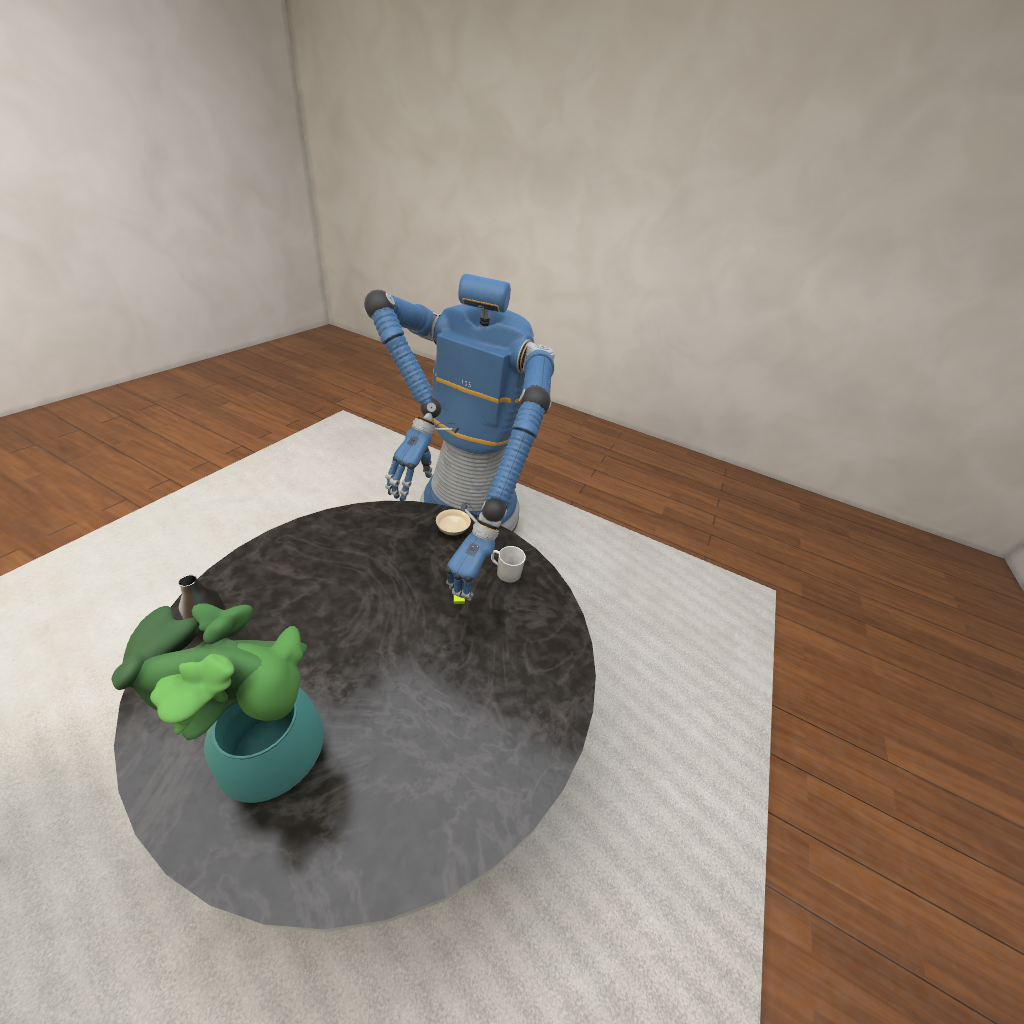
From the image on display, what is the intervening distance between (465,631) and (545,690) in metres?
0.336

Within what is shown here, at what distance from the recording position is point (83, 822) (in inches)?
53.24

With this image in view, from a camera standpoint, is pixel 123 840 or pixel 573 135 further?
pixel 573 135

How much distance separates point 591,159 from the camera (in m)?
2.980

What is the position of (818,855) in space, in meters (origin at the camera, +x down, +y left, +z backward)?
(1.233, -1.100, -1.553)

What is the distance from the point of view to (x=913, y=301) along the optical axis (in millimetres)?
2618

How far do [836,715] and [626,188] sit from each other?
3383mm

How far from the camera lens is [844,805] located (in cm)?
169.3

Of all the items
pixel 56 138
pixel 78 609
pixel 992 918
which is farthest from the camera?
pixel 56 138

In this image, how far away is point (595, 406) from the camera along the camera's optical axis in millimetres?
3928

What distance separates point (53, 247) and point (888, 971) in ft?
17.521

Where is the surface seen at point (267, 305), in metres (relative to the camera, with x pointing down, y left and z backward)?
(-1.987, 2.353, -4.163)

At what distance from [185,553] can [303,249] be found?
3508 millimetres

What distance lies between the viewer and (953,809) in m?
1.735

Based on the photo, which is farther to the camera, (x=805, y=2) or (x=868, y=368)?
(x=868, y=368)

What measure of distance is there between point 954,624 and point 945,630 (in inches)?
4.39

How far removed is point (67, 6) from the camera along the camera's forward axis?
244.9cm

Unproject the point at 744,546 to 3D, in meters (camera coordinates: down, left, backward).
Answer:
(0.225, -1.519, -2.827)

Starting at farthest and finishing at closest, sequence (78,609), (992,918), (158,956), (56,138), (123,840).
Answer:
(56,138) > (78,609) > (992,918) > (123,840) > (158,956)

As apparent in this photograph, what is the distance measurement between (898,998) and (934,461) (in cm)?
303.3

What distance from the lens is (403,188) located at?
368.6 cm

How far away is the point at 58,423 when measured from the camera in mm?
2883
